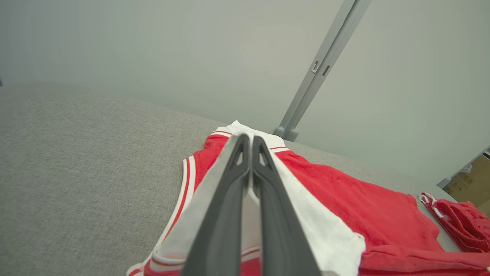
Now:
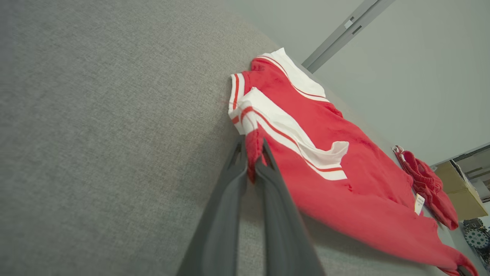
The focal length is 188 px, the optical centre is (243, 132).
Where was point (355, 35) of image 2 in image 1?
[326, 76]
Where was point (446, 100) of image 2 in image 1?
[451, 101]
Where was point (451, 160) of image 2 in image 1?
[485, 152]
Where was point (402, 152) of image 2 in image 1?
[434, 204]
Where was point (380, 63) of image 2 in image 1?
[364, 93]
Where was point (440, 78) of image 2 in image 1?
[435, 84]
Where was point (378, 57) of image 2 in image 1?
[358, 88]
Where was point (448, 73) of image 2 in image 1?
[441, 76]
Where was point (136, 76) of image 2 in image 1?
out of view
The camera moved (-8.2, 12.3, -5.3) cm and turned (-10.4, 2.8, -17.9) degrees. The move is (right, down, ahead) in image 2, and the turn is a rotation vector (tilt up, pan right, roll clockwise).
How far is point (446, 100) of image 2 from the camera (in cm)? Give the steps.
Same point in image 1: (451, 101)
Lens distortion: too large to triangulate
Estimated depth ≈ 65.4 cm
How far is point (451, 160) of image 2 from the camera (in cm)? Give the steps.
Same point in image 1: (485, 152)
Lens distortion: too large to triangulate
Estimated depth ≈ 89.6 cm
